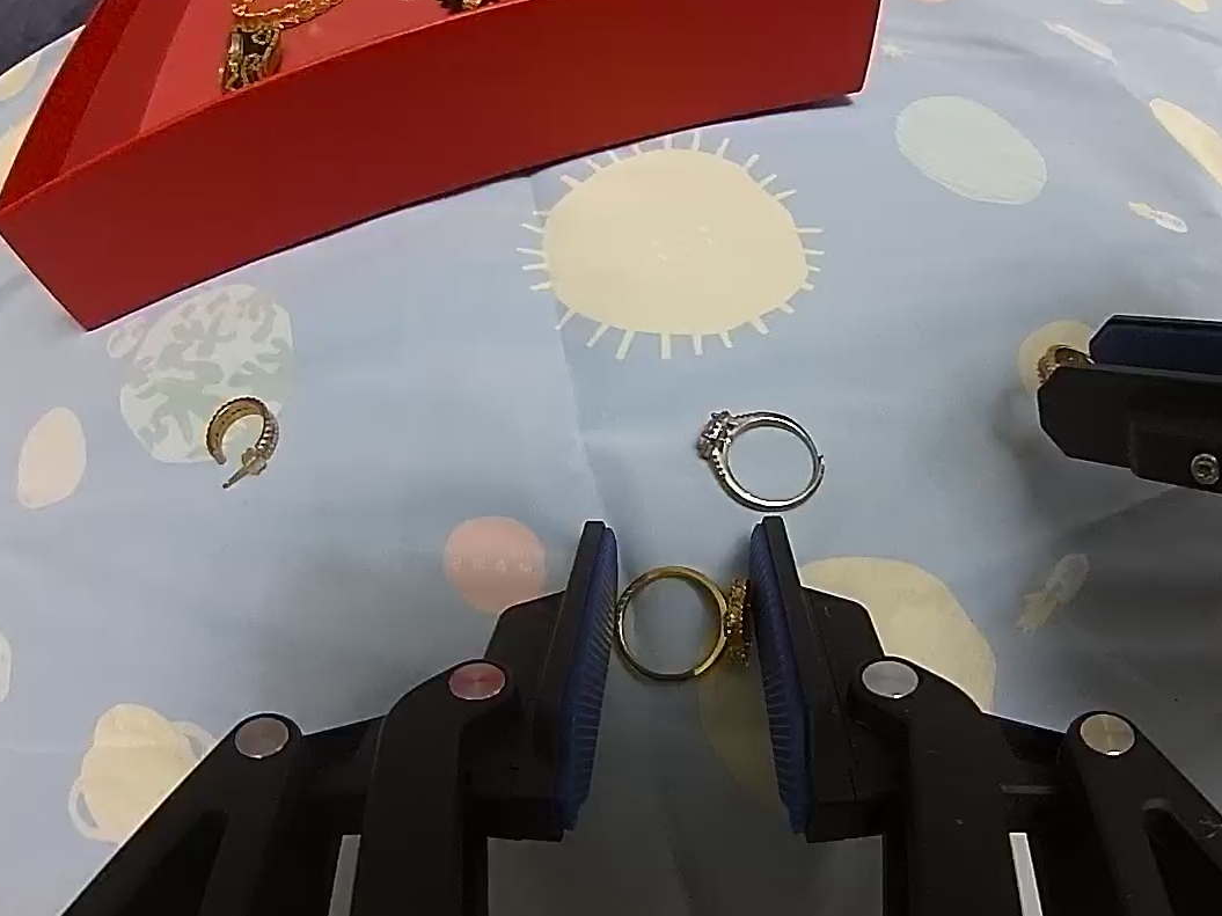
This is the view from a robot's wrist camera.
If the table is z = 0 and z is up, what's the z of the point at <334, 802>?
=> 4.7cm.
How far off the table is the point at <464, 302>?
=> 0.0cm.
